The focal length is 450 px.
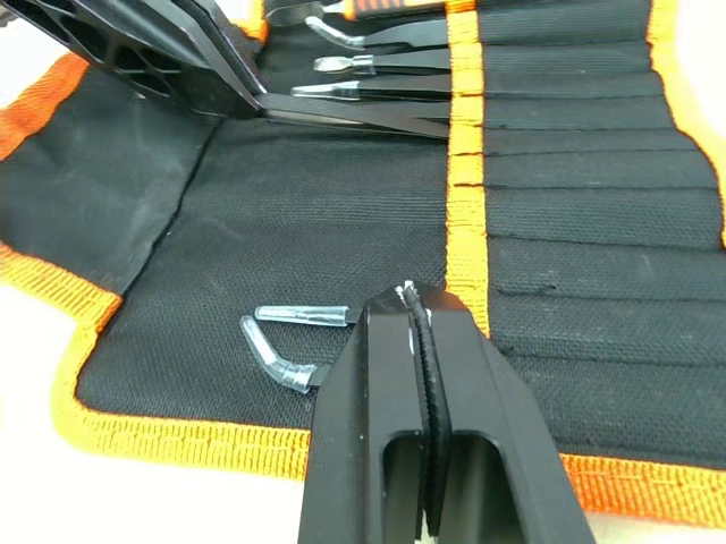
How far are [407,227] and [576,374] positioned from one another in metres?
0.055

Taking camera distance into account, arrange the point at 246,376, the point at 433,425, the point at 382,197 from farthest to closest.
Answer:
1. the point at 382,197
2. the point at 246,376
3. the point at 433,425

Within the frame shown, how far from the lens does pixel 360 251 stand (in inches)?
4.69

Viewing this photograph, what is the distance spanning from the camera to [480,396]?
62 mm

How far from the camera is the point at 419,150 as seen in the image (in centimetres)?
13.9

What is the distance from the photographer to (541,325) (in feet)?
0.323

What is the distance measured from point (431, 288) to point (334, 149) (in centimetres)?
7.1

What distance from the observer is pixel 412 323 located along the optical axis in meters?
0.076

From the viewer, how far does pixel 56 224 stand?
136 mm

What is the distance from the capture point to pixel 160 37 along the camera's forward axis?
12.3cm

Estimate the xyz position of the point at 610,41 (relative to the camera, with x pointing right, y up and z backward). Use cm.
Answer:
(8.6, 7.9, -15.4)

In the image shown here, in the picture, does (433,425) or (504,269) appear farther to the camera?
(504,269)

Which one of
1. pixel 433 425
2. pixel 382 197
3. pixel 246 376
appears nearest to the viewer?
pixel 433 425

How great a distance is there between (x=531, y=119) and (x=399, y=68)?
5.1cm

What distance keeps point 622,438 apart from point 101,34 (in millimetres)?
159

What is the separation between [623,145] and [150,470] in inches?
5.77

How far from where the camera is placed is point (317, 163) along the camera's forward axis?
14.0cm

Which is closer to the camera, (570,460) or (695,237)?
(570,460)

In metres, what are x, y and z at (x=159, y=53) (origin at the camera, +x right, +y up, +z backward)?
(-0.057, 0.060, -0.124)

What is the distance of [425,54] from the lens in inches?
6.32

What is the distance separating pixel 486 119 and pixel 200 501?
128mm

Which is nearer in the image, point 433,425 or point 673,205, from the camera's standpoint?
point 433,425

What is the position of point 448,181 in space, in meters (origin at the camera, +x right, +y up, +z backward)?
(0.024, 0.024, -0.126)
